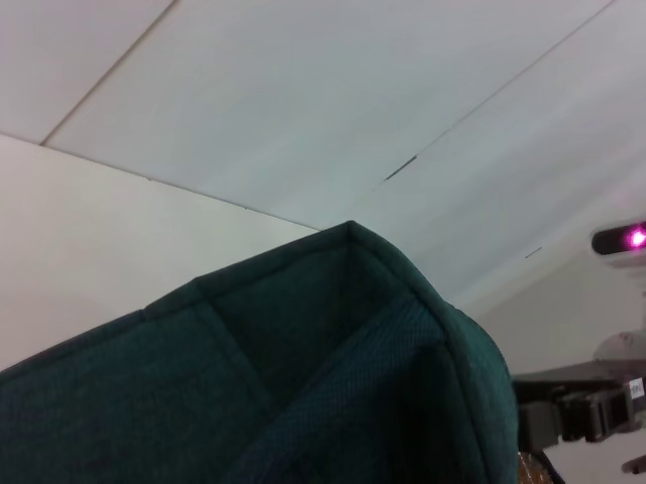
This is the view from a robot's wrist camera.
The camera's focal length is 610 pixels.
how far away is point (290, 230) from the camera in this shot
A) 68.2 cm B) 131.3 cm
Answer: A) 68.2 cm
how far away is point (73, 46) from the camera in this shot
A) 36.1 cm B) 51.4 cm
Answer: A) 36.1 cm
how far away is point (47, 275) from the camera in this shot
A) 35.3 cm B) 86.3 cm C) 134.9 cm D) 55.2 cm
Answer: A) 35.3 cm
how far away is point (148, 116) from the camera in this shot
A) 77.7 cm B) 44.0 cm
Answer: B) 44.0 cm
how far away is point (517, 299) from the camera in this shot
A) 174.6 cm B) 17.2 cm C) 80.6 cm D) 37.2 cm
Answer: A) 174.6 cm
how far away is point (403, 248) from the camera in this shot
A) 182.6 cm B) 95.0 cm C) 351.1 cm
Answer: B) 95.0 cm
